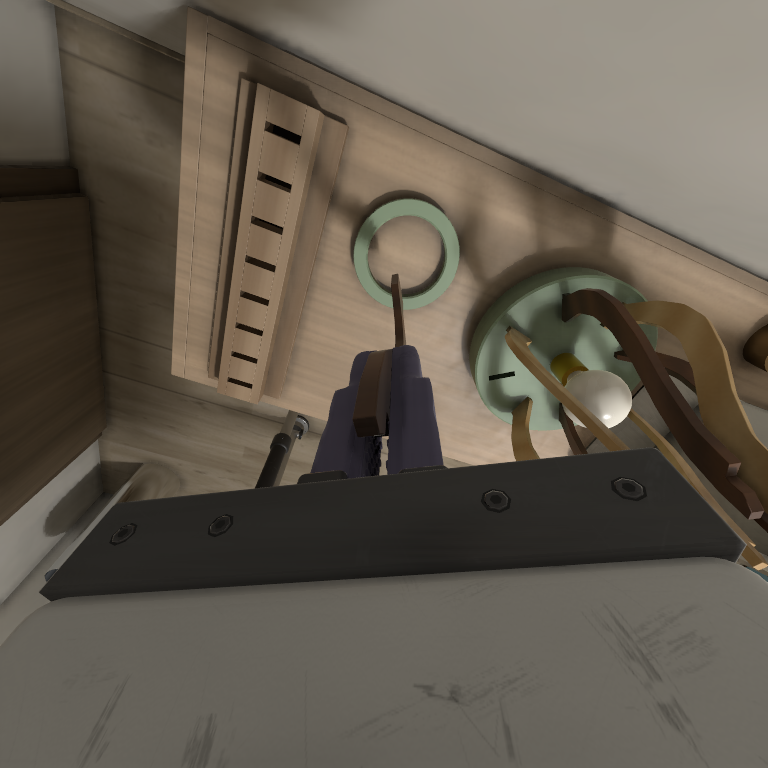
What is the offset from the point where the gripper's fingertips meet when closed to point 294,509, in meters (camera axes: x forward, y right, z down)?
(-0.089, -0.019, 0.031)

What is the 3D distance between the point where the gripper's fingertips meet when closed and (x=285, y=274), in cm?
22.8

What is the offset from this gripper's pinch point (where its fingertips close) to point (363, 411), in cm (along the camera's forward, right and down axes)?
(-6.8, -0.7, 1.4)

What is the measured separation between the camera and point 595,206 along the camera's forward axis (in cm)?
32.2

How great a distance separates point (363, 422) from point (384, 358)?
0.037 meters

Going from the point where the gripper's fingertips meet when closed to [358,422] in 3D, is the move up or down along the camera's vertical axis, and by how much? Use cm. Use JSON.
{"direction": "down", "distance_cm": 1.7}

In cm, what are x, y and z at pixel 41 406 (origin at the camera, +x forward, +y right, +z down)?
(104.1, -105.1, 6.9)

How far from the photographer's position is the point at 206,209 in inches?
13.04

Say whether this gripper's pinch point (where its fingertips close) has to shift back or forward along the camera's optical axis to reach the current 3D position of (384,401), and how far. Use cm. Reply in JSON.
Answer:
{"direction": "back", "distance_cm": 5.1}

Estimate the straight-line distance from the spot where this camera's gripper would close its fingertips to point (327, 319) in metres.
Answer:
0.254

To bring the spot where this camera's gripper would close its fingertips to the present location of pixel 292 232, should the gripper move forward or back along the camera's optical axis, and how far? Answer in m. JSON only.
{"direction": "forward", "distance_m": 0.158}

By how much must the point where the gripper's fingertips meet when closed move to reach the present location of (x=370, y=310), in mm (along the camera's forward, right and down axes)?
(229, -17, -75)

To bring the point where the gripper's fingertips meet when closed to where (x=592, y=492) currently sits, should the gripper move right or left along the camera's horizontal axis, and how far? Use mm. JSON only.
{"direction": "right", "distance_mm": 32}

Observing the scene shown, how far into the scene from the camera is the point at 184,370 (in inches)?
16.87

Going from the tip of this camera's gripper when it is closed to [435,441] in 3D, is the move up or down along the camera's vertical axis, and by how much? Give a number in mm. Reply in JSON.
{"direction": "down", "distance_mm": 23}

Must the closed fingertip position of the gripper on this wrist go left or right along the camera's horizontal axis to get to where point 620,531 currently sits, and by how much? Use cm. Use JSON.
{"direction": "right", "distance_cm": 3.2}

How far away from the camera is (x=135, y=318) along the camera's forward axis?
1.162m

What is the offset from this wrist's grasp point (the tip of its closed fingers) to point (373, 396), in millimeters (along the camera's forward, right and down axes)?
(-63, -5, 11)
